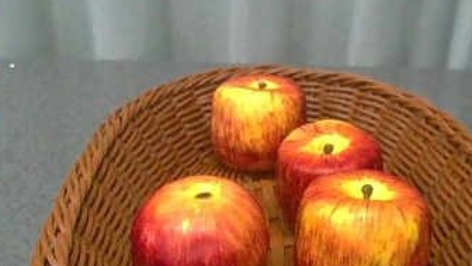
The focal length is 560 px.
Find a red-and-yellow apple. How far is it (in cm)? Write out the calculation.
Location: (201, 230)
Opposite edges: (131, 253), (267, 253)
Apparent span = 267 - 131 = 136 px
Actual span: about 6.5 cm
Distance = focal length * actual span / apparent span = 560 * 6.5 / 136 = 26.8 cm
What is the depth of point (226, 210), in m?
0.263
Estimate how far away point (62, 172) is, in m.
0.445
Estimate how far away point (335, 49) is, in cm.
69.8
